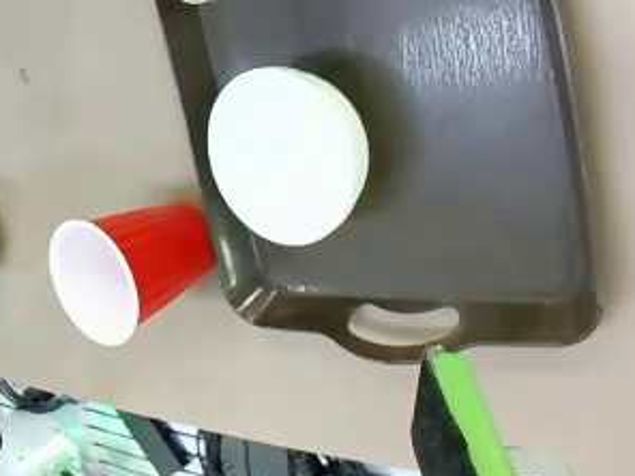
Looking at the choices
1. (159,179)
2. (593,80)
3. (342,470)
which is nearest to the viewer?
(593,80)

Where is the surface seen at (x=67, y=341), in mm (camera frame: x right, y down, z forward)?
(-263, 115, 799)

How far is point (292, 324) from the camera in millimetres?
566

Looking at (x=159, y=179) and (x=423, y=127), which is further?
(x=159, y=179)

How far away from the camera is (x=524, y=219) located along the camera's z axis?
1.512 ft

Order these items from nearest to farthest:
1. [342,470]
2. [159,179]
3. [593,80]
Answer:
[593,80] → [159,179] → [342,470]

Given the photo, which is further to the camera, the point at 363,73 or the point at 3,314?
the point at 3,314

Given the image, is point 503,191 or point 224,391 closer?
point 503,191

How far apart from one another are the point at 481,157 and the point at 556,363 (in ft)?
0.457

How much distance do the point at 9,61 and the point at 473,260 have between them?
49.2cm

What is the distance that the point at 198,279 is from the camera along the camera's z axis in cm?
64.2

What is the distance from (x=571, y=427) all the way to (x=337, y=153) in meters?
0.236

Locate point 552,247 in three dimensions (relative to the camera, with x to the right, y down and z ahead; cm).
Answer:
(14.2, 0.8, 45.6)

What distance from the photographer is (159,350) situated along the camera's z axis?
0.704m

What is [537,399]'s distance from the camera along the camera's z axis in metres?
0.495

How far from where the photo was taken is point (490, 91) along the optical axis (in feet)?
1.461

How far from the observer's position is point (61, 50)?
657mm

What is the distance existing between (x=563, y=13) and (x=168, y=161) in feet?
1.125

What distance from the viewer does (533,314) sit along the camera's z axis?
1.536 ft

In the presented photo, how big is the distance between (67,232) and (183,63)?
0.155 m

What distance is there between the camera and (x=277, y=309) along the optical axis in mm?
583

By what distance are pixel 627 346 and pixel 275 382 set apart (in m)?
0.290

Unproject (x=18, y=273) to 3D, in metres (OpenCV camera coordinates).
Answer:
(-0.328, 0.043, 0.816)
